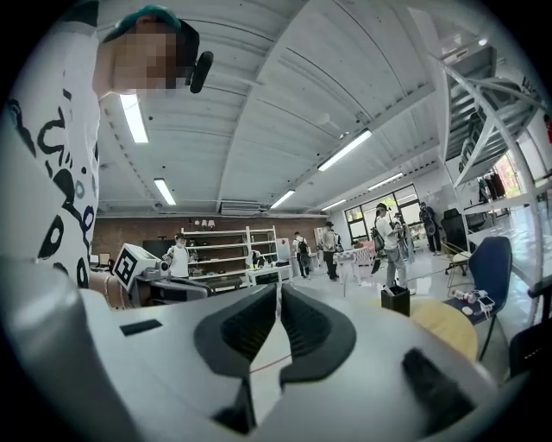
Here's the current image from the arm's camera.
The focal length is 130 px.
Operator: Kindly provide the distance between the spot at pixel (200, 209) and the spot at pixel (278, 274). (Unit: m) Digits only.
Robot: 3.7
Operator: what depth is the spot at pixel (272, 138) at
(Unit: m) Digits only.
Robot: 2.1
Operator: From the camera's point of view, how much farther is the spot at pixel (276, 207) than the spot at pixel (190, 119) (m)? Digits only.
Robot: 3.8
